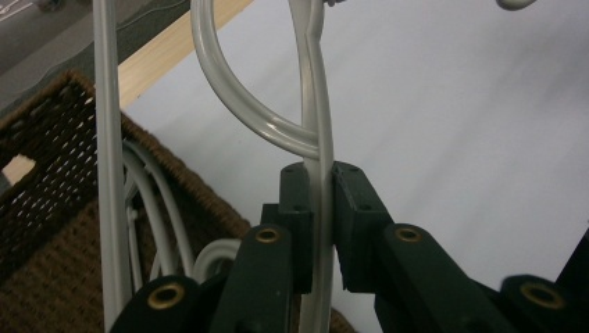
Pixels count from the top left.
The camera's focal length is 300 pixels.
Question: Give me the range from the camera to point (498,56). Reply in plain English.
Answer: Roughly 373 mm from the viewpoint.

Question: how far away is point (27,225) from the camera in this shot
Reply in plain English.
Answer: It's 322 mm away.

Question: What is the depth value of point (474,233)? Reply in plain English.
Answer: 295 mm from the camera.

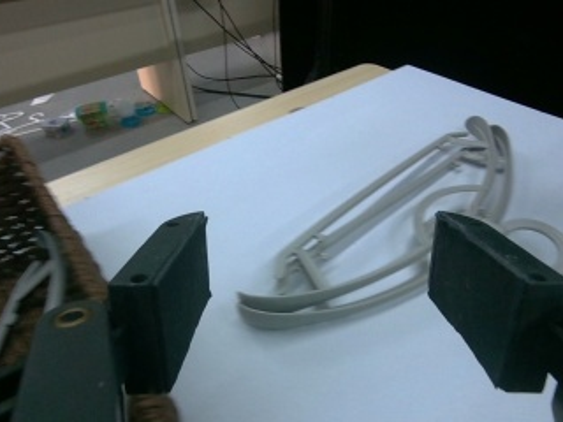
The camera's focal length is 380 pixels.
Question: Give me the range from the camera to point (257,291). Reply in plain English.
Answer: Roughly 344 mm from the viewpoint.

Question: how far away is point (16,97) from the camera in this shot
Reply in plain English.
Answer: It's 1377 mm away.

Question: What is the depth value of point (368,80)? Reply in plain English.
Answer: 709 mm from the camera.

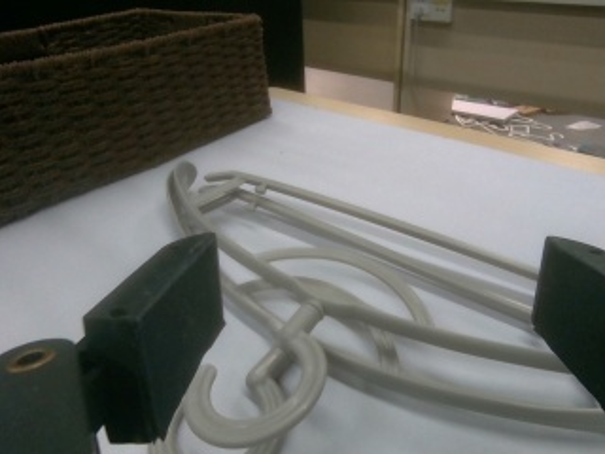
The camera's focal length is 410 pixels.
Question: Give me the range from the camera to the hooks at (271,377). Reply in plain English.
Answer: Roughly 215 mm from the viewpoint.

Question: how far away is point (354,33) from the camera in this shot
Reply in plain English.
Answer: It's 1618 mm away.

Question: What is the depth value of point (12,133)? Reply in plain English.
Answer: 358 mm from the camera.

